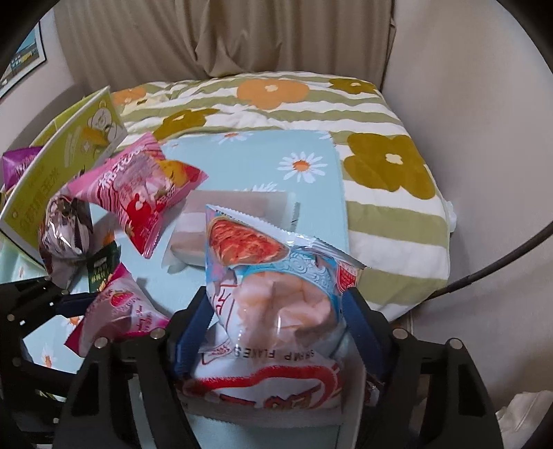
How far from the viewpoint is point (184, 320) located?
0.077 metres

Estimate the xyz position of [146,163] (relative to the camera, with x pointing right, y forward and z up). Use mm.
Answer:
(-113, 148, 61)

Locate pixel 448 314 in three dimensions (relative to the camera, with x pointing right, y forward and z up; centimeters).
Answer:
(49.1, 42.8, -22.8)

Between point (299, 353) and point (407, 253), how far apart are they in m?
0.343

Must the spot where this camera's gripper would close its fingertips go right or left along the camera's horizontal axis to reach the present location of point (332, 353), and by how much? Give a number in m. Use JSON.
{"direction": "right", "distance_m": 0.026}

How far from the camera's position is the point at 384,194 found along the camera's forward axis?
380mm

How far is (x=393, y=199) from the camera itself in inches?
14.64

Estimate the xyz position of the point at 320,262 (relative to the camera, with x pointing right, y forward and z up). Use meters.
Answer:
(0.021, 0.101, -0.013)

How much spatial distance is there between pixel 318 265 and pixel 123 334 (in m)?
0.114

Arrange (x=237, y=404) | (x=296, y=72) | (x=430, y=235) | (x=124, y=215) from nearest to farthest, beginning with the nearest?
(x=237, y=404) < (x=124, y=215) < (x=430, y=235) < (x=296, y=72)

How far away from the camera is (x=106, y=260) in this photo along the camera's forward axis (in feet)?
0.489

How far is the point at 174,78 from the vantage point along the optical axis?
0.848 metres

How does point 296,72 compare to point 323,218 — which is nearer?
point 323,218

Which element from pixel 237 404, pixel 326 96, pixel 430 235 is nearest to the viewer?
pixel 237 404

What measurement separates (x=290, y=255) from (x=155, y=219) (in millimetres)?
130

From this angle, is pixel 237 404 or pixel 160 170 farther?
pixel 160 170

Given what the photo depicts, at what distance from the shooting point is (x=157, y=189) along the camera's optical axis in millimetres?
154

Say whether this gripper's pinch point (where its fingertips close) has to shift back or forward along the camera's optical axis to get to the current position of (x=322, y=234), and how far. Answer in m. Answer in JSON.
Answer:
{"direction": "forward", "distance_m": 0.028}

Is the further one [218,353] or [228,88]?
[228,88]

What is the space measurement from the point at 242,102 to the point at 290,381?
2.442 feet

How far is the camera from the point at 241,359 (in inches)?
2.90

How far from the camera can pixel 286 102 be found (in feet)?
1.928

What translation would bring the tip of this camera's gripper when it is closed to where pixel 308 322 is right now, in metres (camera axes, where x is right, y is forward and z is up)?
(0.012, -0.046, -0.001)

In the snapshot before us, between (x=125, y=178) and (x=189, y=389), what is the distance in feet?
0.526

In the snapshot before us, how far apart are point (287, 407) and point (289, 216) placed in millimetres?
125

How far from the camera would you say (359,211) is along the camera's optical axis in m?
0.374

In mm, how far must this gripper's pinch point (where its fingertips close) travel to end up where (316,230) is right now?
58
